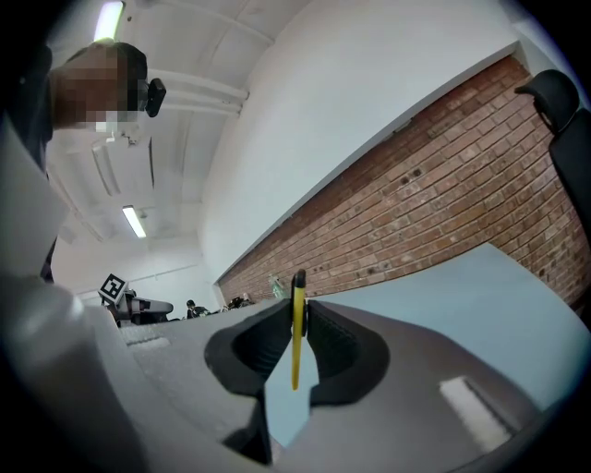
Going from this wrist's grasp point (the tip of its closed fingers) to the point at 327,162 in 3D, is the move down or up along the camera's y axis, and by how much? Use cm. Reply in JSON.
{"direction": "up", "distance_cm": 42.7}

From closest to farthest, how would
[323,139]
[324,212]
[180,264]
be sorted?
1. [323,139]
2. [324,212]
3. [180,264]

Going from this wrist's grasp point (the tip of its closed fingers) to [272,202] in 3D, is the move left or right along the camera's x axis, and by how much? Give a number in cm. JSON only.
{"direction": "left", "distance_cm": 18.7}

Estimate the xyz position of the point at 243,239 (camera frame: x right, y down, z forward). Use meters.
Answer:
(-0.605, 0.053, 1.466)

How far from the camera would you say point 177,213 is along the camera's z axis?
2.594 metres

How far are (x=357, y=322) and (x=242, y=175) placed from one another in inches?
58.40

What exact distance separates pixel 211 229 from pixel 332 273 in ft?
7.650

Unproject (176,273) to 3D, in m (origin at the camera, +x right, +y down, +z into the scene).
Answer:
(-3.231, 1.034, 2.961)

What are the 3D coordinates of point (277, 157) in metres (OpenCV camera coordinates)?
(-0.150, -0.541, 0.904)

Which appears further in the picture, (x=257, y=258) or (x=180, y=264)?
(x=180, y=264)

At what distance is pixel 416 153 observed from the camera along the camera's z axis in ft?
1.601

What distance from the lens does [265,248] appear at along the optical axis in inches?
56.94

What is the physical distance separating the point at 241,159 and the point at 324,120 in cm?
95.7

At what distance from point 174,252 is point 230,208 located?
10.179 ft

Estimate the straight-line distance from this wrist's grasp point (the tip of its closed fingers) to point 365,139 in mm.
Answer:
702

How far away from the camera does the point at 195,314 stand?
213.4cm

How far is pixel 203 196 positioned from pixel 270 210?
230.2 centimetres

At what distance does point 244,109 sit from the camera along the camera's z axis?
1.107 meters

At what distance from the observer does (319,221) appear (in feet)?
3.082

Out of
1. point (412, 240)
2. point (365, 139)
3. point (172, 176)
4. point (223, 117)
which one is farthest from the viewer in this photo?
point (172, 176)

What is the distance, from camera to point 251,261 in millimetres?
1726

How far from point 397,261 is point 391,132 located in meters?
0.666

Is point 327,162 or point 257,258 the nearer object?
point 327,162

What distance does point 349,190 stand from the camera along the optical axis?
759 millimetres

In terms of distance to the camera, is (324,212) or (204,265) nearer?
(324,212)

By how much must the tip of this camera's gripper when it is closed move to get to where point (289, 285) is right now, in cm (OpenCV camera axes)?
(-8.2, 41.8, 116.9)

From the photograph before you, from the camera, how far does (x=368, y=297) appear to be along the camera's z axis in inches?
25.32
